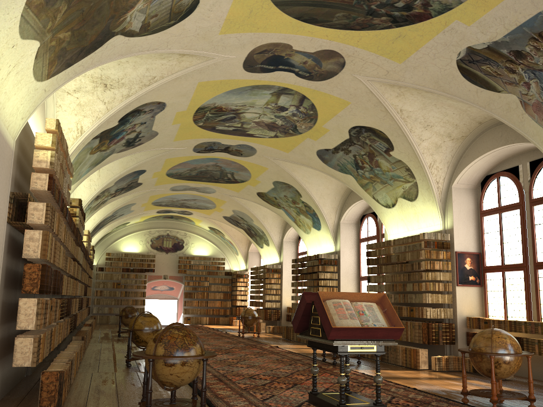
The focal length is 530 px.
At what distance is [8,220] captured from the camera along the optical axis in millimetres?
8533

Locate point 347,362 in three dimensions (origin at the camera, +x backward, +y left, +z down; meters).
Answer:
(-9.55, -1.37, 2.90)

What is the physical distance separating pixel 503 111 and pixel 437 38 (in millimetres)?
2421

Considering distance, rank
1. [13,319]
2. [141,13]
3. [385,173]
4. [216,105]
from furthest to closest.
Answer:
[385,173] > [216,105] > [13,319] > [141,13]

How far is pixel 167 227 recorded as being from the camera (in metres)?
38.5

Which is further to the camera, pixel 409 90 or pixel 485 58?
pixel 409 90

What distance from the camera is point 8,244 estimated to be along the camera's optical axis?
8734mm

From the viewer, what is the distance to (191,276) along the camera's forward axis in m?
37.6

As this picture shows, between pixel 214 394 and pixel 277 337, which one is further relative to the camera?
pixel 277 337

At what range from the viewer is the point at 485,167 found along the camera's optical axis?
1519 cm

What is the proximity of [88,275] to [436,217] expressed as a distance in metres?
19.9

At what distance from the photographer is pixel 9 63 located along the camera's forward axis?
260 inches

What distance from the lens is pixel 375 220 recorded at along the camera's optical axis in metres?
21.8

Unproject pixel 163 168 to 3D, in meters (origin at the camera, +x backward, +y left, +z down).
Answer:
(-22.17, 4.58, -1.48)

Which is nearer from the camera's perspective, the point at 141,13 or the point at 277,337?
the point at 141,13

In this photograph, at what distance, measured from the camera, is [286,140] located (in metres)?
18.3

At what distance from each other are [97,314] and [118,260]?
398 cm

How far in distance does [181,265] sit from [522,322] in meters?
27.6

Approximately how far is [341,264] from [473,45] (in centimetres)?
1342

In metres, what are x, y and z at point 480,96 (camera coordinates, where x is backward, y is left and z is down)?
(-11.92, -4.69, -2.40)

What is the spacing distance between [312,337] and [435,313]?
7.03 m

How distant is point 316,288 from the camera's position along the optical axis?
22.6m

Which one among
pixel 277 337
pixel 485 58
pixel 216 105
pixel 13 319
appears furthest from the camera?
pixel 277 337
